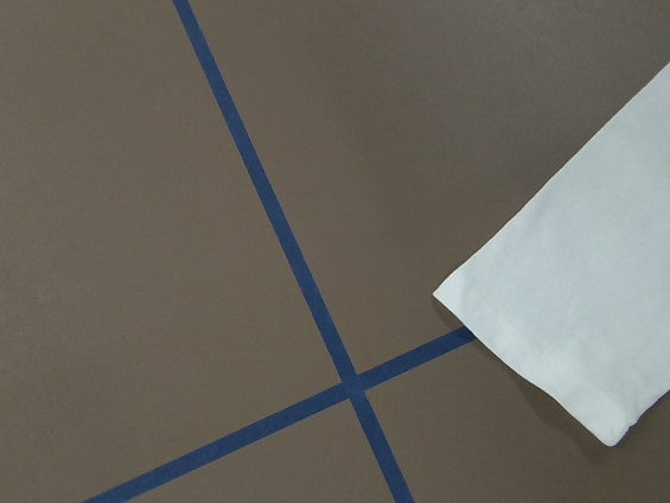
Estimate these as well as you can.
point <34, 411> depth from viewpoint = 12.8 inches
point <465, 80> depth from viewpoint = 14.4 inches
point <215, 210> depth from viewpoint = 13.8 inches
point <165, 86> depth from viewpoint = 14.7 inches
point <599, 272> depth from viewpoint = 13.1 inches
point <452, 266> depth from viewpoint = 13.3 inches
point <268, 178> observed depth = 14.0 inches
